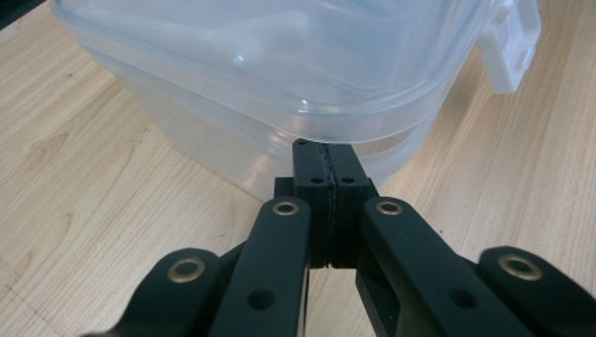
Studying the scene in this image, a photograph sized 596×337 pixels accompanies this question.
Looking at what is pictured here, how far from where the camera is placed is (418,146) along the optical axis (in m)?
0.22

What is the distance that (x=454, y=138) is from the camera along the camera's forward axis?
0.23m

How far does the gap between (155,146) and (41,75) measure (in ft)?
0.52

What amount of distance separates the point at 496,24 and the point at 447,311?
169 mm

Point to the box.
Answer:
(281,63)

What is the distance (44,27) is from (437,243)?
435mm

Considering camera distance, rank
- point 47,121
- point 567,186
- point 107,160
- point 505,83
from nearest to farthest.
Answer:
point 505,83
point 567,186
point 107,160
point 47,121

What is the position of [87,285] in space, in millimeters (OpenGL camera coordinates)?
(-134, -74, -192)

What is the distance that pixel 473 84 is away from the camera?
25.4cm

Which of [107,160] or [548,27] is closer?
[107,160]

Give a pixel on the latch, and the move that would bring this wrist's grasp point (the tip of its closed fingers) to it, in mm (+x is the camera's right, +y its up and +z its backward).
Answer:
[509,48], offset (112, 71, -63)

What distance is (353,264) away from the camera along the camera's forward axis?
90mm

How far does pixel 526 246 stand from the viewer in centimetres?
18.9

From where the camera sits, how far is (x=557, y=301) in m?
0.05

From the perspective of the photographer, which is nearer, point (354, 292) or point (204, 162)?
point (354, 292)

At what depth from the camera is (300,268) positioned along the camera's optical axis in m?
0.06

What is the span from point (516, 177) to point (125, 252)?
0.27 m

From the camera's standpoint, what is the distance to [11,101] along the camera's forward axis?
0.27m

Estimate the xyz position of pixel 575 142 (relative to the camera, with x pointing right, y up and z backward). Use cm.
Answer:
(20.3, 1.9, -22.2)
